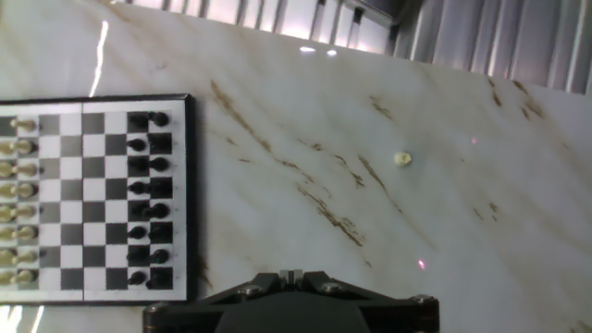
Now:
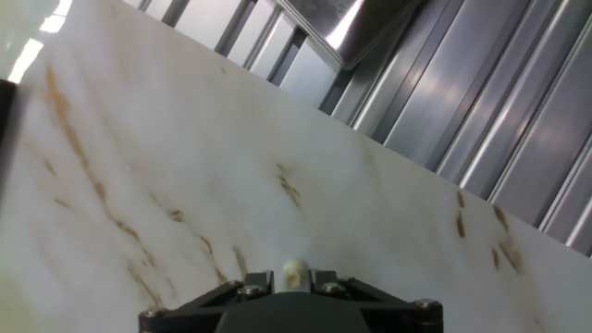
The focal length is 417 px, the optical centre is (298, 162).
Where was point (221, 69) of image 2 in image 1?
[319, 51]
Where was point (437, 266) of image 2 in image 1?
[490, 129]
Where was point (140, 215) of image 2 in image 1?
[294, 154]
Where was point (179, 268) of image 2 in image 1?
[329, 179]
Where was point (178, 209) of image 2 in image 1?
[317, 143]
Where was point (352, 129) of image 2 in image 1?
[410, 60]
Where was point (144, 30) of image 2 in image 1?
[263, 40]
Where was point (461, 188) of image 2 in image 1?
[489, 76]
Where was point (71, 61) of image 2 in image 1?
[224, 72]
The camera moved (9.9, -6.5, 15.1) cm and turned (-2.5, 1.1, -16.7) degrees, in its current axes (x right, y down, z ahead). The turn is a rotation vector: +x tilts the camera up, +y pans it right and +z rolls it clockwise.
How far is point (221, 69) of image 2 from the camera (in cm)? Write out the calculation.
Same point in image 1: (319, 51)
Lens distortion: small
With the camera's turn undone = (319, 51) rotated by (2.5, -1.1, 16.7) degrees = (345, 41)
Disparity in x = 345 - 221 = 124 px
Pixels from centre = 345 - 298 = 47 px
Depth = (focal length * move right - pixels from centre * move ahead) / disparity = (417 * 9.9 - 47 * 15.1) / 124 = (4128.3 - 709.7) / 124 = 3418.6 / 124 = 27.6 cm
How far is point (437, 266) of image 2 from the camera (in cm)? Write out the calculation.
Same point in image 1: (490, 129)
Lens distortion: small
With the camera's turn undone = (490, 129) rotated by (2.5, -1.1, 16.7) degrees = (485, 166)
Disparity in y = 166 - 266 = -100 px
Pixels from centre = 166 - 162 = 4 px
Depth = (focal length * move down - pixels from centre * move ahead) / disparity = (417 * (-6.5) - 4 * 15.1) / (-100) = (-2710.5 - 60.4) / (-100) = -2770.9 / (-100) = 27.7 cm
